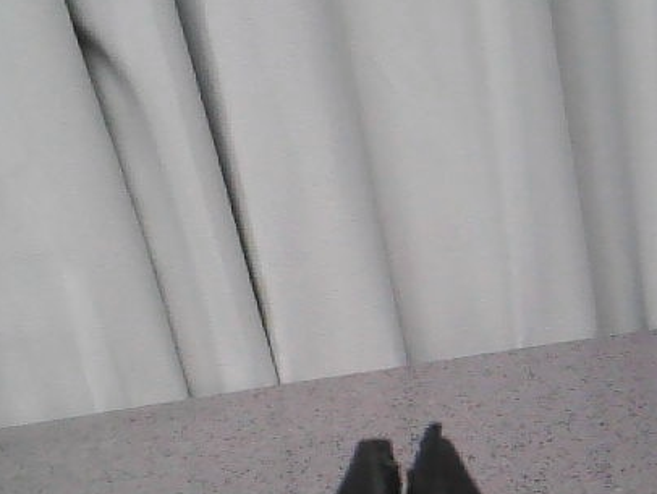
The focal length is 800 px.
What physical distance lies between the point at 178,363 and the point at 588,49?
0.401 metres

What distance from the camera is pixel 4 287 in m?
0.643

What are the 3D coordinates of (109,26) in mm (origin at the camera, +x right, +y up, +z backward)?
(-153, 155, -588)

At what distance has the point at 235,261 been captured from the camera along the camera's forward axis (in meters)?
0.620

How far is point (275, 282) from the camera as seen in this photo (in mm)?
621

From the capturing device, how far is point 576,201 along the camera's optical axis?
59.8 centimetres

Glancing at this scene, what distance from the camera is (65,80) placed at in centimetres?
59.5

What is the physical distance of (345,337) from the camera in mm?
634

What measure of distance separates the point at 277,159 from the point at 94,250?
0.505 feet

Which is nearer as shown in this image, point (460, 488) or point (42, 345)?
point (460, 488)

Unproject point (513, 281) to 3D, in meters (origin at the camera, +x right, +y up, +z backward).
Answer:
(0.144, -0.026, -0.610)

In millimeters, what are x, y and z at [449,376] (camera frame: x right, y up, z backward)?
(92, -99, -603)

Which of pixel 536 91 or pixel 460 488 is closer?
pixel 460 488

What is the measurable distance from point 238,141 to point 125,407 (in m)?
0.232

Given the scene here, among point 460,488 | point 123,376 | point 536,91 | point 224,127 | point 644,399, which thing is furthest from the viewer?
point 123,376

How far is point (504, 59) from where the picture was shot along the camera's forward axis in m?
0.562

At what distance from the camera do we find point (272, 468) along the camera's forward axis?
51.5 cm

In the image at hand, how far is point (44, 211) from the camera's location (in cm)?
62.1

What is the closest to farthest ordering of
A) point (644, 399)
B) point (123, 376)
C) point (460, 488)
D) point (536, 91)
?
point (460, 488)
point (644, 399)
point (536, 91)
point (123, 376)

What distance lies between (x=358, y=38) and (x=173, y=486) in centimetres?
34.4

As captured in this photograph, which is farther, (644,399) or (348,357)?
(348,357)

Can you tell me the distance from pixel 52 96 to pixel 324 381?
289 millimetres

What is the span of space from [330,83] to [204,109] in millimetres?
96
